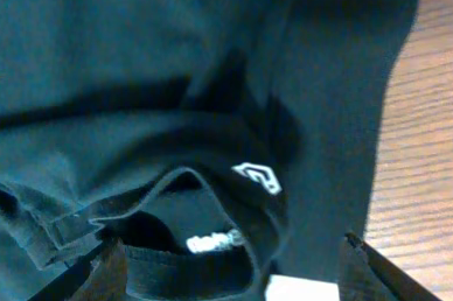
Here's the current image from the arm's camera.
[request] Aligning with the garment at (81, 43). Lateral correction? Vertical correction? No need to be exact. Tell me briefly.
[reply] Go 3 in left and 1 in up.
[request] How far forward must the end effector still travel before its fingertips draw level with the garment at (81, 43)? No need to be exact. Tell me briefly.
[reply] Estimated 4 in.
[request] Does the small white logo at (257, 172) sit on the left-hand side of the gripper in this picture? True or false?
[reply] false
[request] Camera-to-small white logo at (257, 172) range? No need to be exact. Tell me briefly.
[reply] Roughly 6 in from the viewpoint.
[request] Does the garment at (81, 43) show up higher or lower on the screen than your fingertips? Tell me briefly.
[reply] In the picture, the garment at (81, 43) appears higher than the fingertips.
